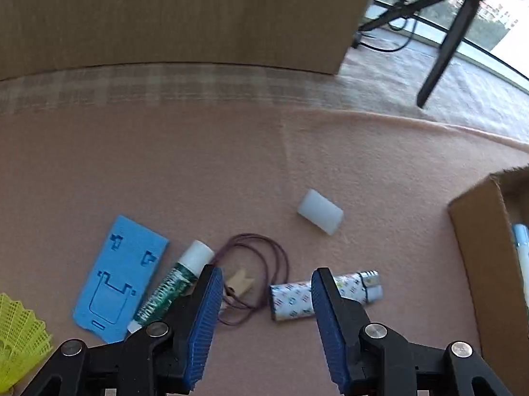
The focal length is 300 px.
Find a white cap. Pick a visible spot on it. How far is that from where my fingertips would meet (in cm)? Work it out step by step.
Where the fingertips would meet: at (267, 272), depth ~ 13.1 cm
White cap: at (198, 254), depth ~ 16.9 cm
Forward = object depth - fingertip depth = 16.9 - 13.1 = 3.8 cm
Right of the fingertips ~ -4.1 cm
Down from the fingertips ~ 0.0 cm
Distance = sqrt(forward**2 + right**2 + down**2) = sqrt(3.8**2 + (-4.1)**2 + 0.0**2) = 5.6 cm
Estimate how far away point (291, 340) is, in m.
0.176
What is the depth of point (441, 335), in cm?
20.1
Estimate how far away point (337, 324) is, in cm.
8.3
